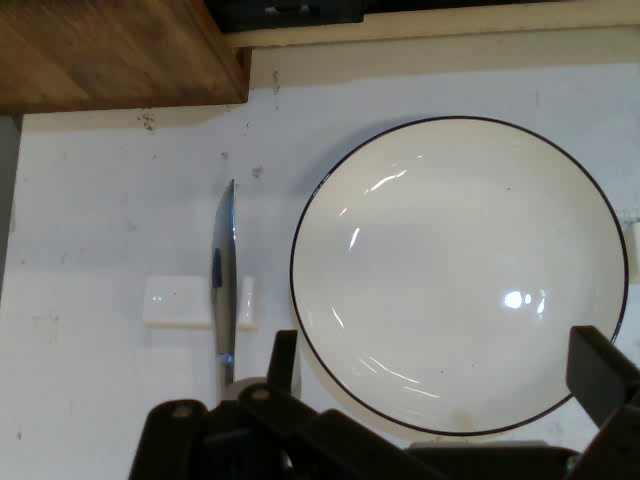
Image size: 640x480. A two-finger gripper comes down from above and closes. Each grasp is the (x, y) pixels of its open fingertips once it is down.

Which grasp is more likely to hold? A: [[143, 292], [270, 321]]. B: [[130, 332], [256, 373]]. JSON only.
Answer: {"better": "A", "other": "slips"}

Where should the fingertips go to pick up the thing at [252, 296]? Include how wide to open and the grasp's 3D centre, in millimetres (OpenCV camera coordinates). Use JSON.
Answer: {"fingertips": [[143, 293], [270, 316]], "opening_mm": 88, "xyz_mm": [-73, 41, 386]}

